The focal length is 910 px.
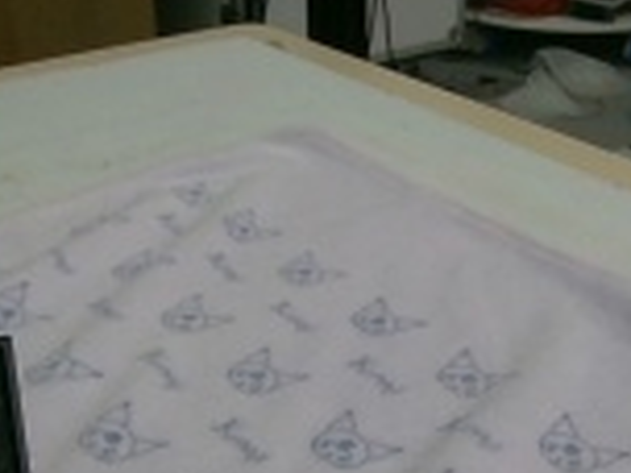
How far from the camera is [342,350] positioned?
0.349 meters

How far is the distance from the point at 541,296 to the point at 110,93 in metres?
0.381

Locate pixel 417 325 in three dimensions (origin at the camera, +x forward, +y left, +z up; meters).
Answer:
(0.364, -0.041, -0.037)

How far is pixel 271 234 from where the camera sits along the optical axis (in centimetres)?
44.1

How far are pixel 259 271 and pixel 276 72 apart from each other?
1.012 feet

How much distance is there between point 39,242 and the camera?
438mm

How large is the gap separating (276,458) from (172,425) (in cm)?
4.2

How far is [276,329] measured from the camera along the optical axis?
365 millimetres

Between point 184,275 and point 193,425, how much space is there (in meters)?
0.107

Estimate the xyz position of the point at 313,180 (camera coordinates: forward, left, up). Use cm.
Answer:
(50.0, 0.1, 2.9)

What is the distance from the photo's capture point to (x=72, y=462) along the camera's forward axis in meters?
0.295

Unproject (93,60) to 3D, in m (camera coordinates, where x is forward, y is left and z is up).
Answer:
(0.719, 0.170, 0.133)

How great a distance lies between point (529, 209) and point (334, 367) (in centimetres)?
17.7

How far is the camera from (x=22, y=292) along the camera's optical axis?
39.6 cm

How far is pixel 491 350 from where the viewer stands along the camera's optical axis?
34.6 cm

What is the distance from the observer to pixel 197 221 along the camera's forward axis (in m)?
0.455

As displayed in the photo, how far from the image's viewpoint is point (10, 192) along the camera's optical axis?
49.9 cm
